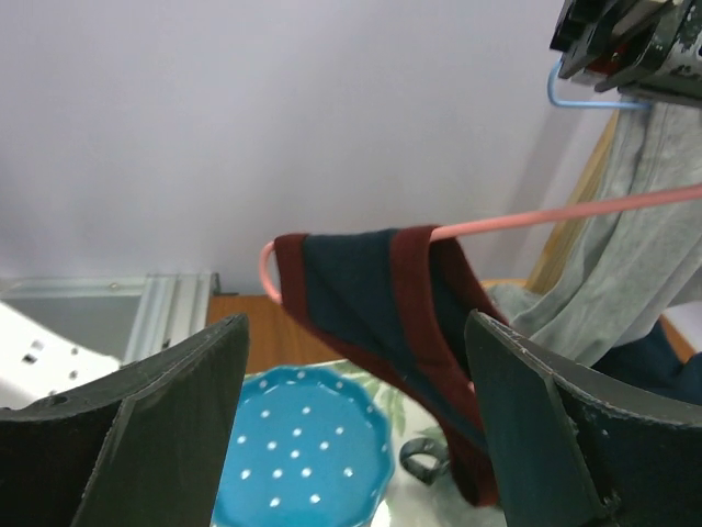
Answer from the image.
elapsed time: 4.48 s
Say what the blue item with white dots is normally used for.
serving or holding food

What's the camera depth reading for the maroon-edged strap at [373, 296]? Give it in centimeters.
roughly 18.6 cm

How far does the point at [344, 120] lie from the point of view of this shot? Give it in centimeters.
roughly 51.1 cm

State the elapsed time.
The elapsed time is 4.48 s.

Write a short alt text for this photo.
Dark gripper fingers reach toward a dark garment with maroon trim draped over a pink rod, near a polka-dot plate.

Checking: how far is the point at [564, 419] from my camera right now? Give it in centimeters.
roughly 7.8 cm

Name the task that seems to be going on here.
handling clothes on a hanger

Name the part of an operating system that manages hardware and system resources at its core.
the kernel

Report the depth value at the spot at [422, 456]. Give it in centimeters.
roughly 42.4 cm

